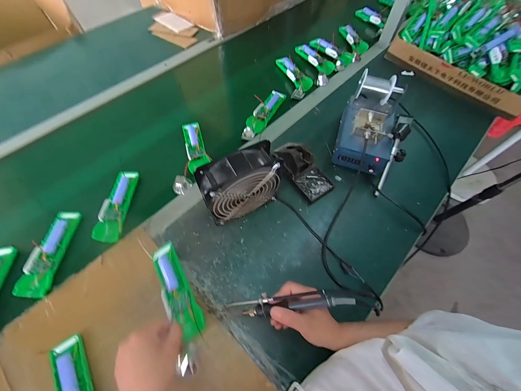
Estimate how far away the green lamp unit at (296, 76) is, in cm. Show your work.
Edge pixels: (283, 57), (302, 99)
True size ≈ 13.8 cm
Size in pixels = √((302 − 283)² + (99 − 57)²) = 46 px
Focal length ≈ 230 px
Distance from the camera = focal length × true size ÷ size in pixels = 230 × 13.8 ÷ 46 = 69.0 cm
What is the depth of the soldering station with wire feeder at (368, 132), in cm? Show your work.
Edge pixels: (404, 70), (375, 196)
True size ≈ 30.0 cm
Size in pixels = √((404 − 375)² + (196 − 70)²) = 129 px
Distance from the camera = focal length × true size ÷ size in pixels = 230 × 30.0 ÷ 129 = 53.5 cm
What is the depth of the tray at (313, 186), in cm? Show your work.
Edge pixels: (303, 171), (323, 195)
True size ≈ 7.5 cm
Size in pixels = √((323 − 303)² + (195 − 171)²) = 31 px
Distance from the camera = focal length × true size ÷ size in pixels = 230 × 7.5 ÷ 31 = 55.6 cm
